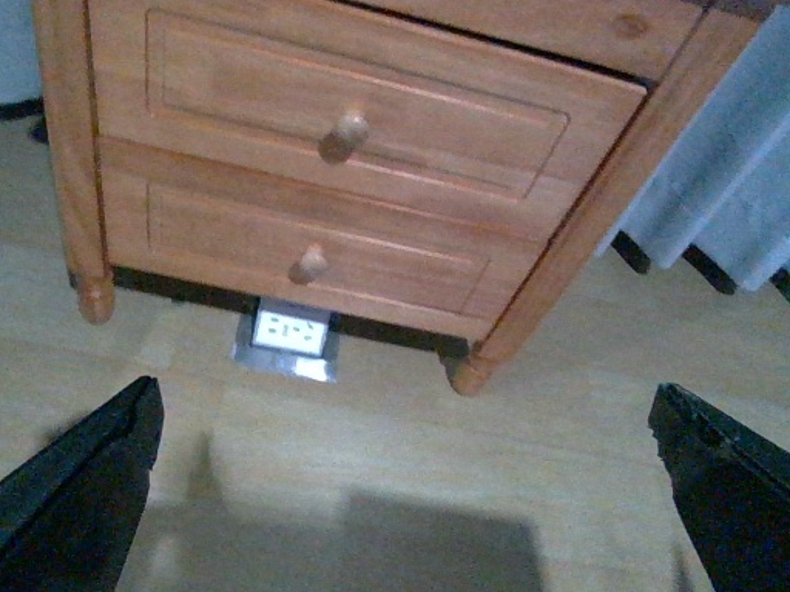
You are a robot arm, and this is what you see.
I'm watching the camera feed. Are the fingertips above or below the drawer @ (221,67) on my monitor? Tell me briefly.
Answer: In the 2D image, the fingertips are below the drawer @ (221,67).
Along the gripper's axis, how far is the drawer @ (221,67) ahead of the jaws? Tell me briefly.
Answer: That'd be 34.9 cm.
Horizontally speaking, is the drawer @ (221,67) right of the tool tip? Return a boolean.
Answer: false
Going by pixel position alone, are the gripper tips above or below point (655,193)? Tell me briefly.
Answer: The gripper tips appear below point (655,193) in the picture.
